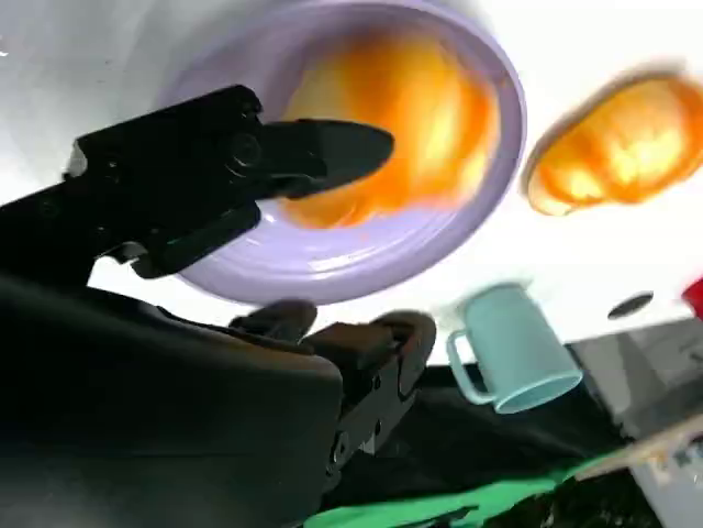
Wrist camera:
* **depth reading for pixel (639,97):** 8.9 inches
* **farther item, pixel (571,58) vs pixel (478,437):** pixel (478,437)
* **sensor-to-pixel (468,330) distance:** 15.7 inches
